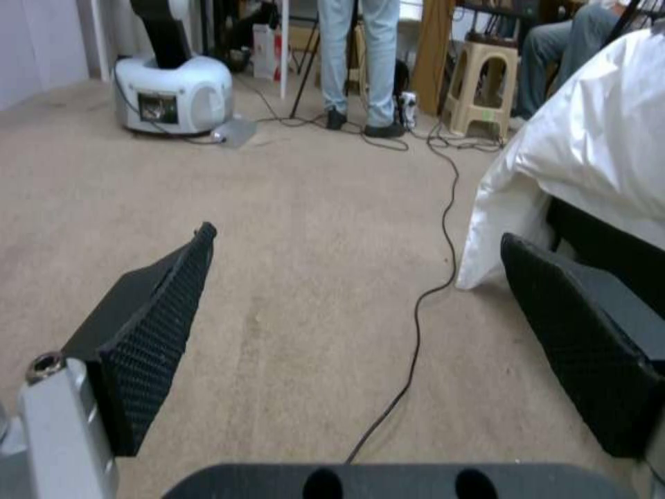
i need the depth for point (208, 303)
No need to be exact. It's roughly 79 cm from the lens.
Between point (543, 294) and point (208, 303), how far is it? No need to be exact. Roughly 78 cm.
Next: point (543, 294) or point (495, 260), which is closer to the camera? The nearer one is point (543, 294).
